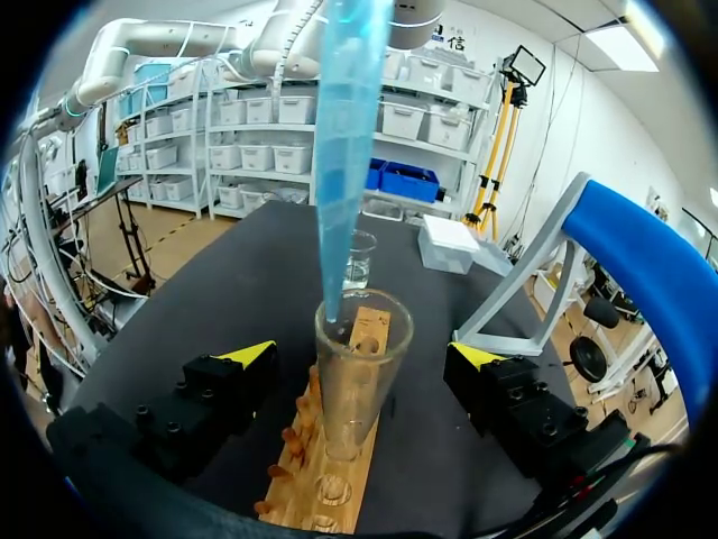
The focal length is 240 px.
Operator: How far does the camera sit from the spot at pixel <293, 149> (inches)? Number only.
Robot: 65.2
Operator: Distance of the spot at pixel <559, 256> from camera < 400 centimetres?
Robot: yes
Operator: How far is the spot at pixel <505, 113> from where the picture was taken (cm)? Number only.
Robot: 110.4
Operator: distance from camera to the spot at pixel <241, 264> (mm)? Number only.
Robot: 384
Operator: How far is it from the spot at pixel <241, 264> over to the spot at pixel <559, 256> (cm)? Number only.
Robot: 274.2
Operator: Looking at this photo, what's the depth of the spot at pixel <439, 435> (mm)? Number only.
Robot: 192
